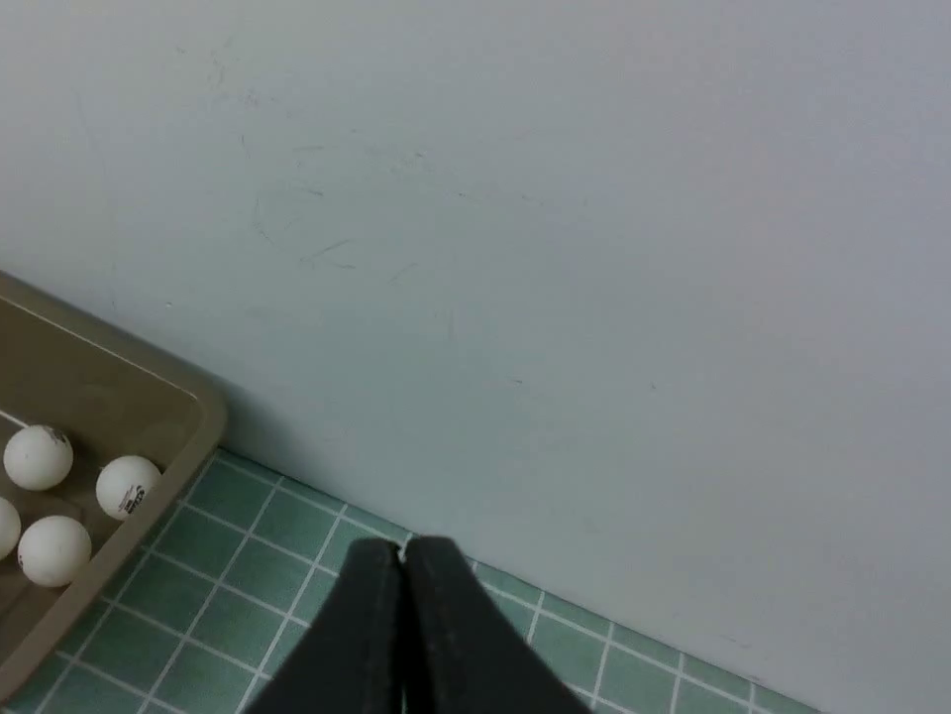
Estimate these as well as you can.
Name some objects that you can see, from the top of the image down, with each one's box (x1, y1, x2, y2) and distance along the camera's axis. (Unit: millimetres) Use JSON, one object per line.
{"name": "white ball", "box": [3, 425, 73, 491], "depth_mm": 545}
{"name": "white ball", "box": [96, 455, 160, 521], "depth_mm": 538}
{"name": "white ball", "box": [18, 516, 92, 587], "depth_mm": 502}

